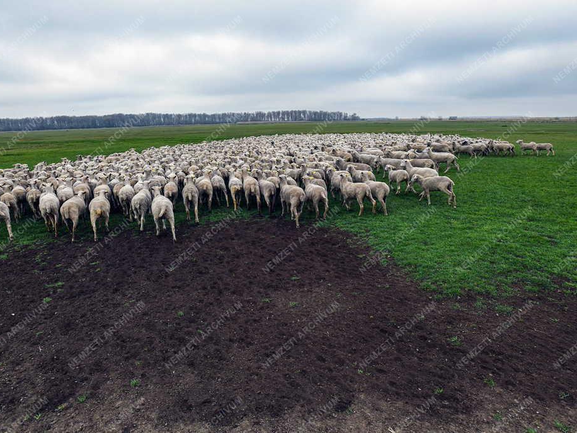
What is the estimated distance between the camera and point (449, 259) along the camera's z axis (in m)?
12.1

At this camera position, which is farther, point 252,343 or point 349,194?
point 349,194

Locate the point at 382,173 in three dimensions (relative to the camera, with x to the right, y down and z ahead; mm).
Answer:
(8670, -3974, 30149)

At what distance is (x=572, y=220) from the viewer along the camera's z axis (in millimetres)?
15177

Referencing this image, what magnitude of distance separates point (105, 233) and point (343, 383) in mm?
14110

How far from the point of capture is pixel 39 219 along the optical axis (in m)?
18.6

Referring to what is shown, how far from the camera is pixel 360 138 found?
50267 mm

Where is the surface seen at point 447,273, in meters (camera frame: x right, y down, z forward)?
(5.43, 1.96, 11.13)

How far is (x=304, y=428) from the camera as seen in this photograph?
593 cm

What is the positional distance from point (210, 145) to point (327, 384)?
4250 cm

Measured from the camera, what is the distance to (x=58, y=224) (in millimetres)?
17550

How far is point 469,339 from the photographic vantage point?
8.09 meters

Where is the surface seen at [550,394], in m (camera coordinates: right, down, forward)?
(5.20, 3.53, 6.48)

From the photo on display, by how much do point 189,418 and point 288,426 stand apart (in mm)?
1896

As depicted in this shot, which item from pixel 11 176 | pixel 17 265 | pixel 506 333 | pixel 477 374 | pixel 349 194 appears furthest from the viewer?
pixel 11 176

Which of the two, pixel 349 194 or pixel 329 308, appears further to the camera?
pixel 349 194

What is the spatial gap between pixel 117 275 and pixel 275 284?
5.99 metres

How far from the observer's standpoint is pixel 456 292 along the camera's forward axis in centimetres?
1007

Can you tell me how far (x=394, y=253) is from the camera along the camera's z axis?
12.9 metres

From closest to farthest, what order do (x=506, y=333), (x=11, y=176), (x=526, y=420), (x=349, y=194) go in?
(x=526, y=420) < (x=506, y=333) < (x=349, y=194) < (x=11, y=176)

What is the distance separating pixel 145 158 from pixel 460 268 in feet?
96.1

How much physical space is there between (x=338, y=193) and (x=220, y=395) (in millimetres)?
16878
